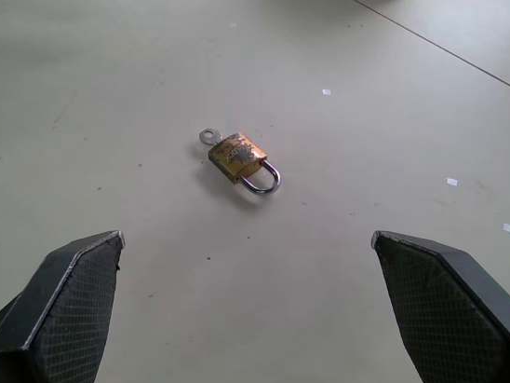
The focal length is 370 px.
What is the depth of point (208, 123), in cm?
22.2
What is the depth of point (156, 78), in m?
0.245
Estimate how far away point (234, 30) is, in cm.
27.3
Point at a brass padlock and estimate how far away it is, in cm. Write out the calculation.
Position in the image: (234, 154)
Edges: (224, 174), (255, 144)
Apparent span = √((255 - 224)² + (174 - 144)²) = 43 px
Real span ≈ 2.3 cm
Distance = focal length · real span / apparent span = 370 · 2.3 / 43 = 19.8 cm
